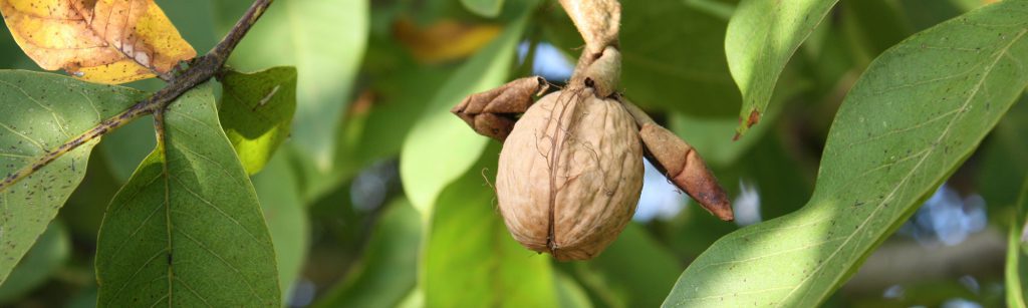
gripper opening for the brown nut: 0.03 metres
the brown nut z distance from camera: 0.40 metres
